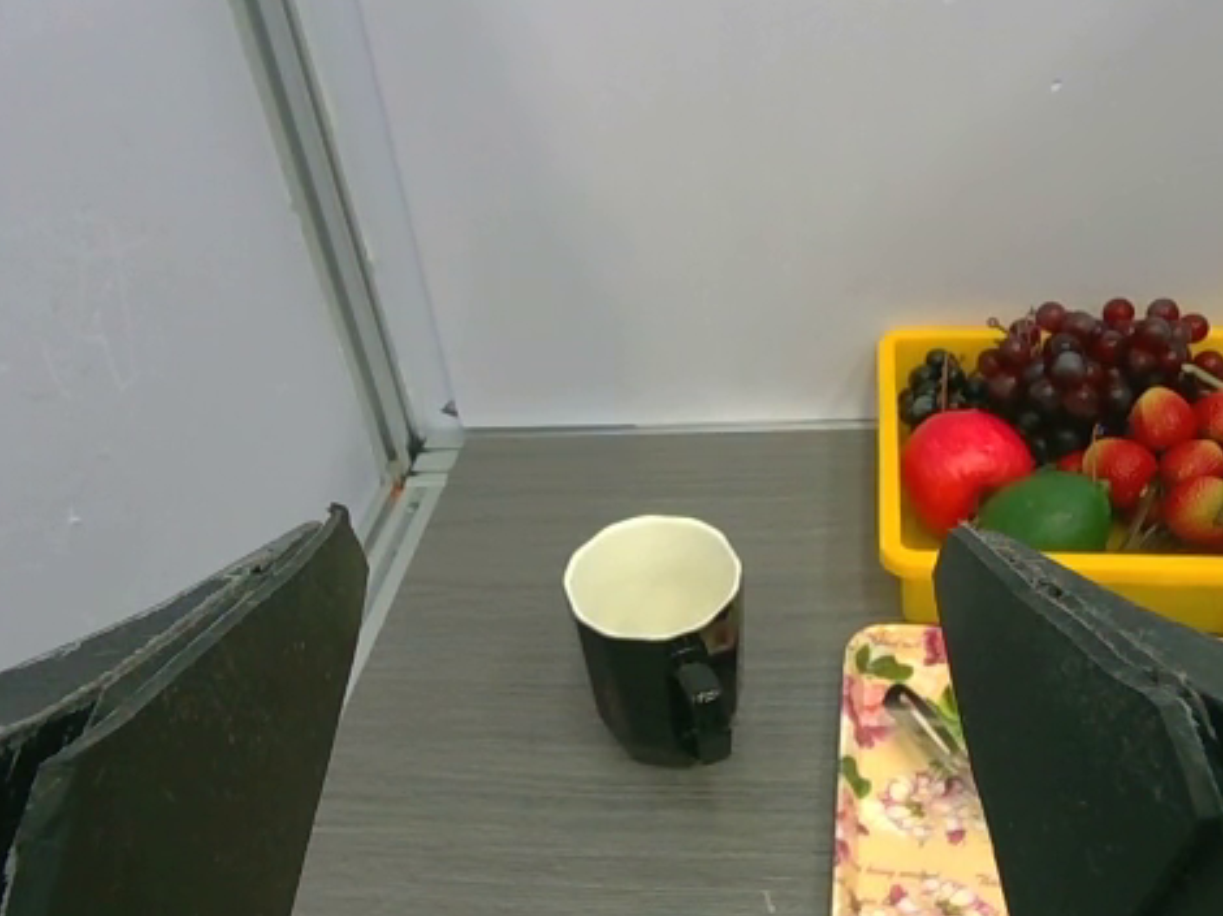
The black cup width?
~7.4 centimetres
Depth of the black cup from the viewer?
~52.0 centimetres
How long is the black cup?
~12.1 centimetres
